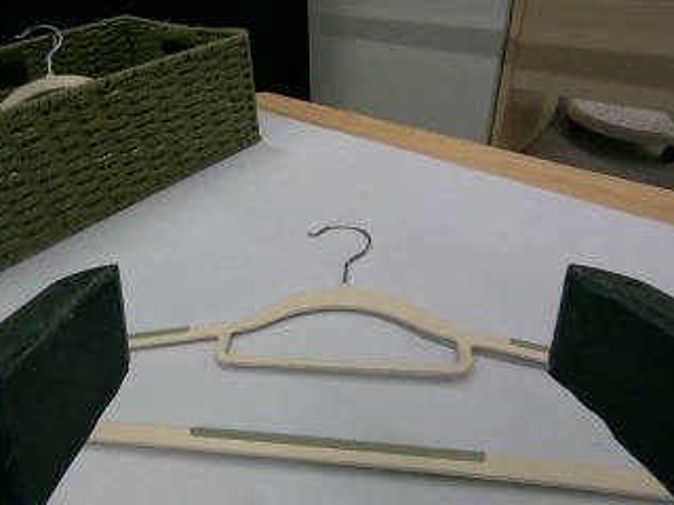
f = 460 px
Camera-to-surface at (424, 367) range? 26.6 centimeters.
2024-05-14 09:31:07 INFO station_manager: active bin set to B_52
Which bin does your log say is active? The active bin is B_52.
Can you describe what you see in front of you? A cream item with a metal hook lies on a white tabletop between two dark gripper fingers, with a green woven container at the upper left.
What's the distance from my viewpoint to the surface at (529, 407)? 24.8 centimeters.
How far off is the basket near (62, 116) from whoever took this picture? 35.3 centimeters.
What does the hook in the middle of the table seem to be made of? It seems to be made of metal.
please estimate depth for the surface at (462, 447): 23.1 centimeters.
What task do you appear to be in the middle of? Picking up a clothes hanger
